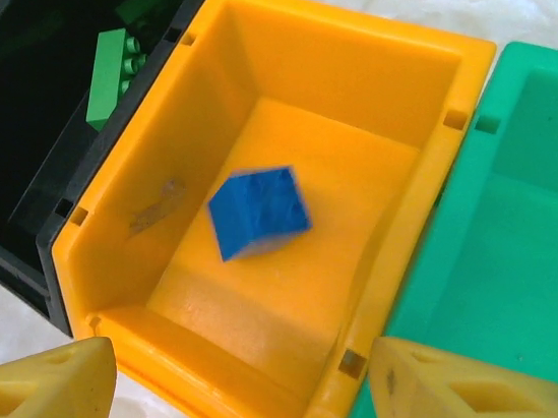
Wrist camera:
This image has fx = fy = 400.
Side of the orange bin at pixel (x=342, y=35) the gripper is on (as seen in the image): left
Since the green bin at pixel (x=514, y=213) won't move, the orange bin at pixel (x=342, y=35) must go to the right in the image to meet it.
Which way the green bin at pixel (x=514, y=213) moves to reach the blue brick at pixel (x=258, y=213), left or right in the image: left.
